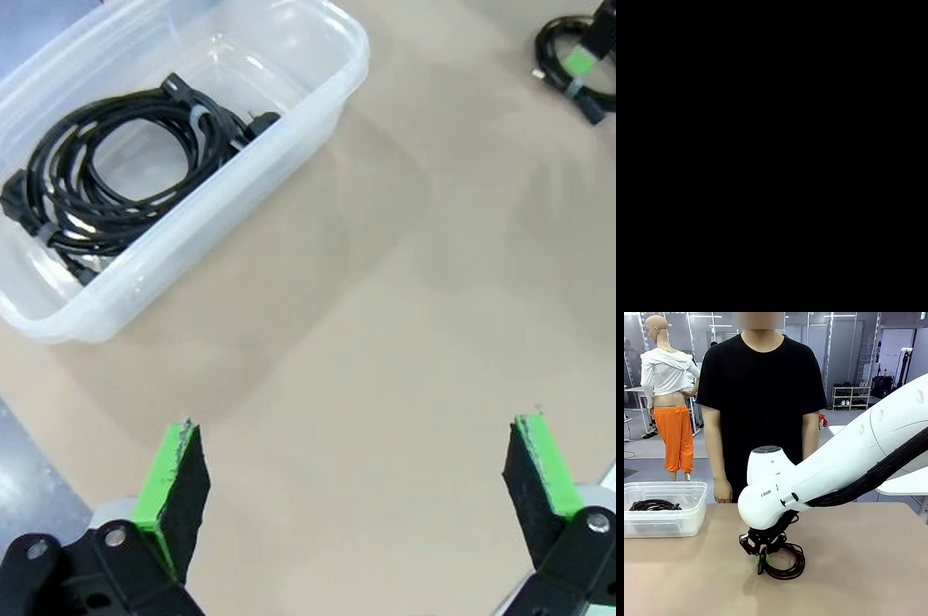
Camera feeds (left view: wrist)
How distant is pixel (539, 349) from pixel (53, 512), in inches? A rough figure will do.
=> roughly 50 in
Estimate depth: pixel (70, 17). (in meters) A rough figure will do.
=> roughly 1.68 m
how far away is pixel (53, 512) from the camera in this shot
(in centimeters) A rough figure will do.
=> roughly 122 cm
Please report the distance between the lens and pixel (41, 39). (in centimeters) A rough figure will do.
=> roughly 165 cm
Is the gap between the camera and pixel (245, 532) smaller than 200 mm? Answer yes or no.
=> no
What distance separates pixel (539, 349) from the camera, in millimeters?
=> roughly 427 mm
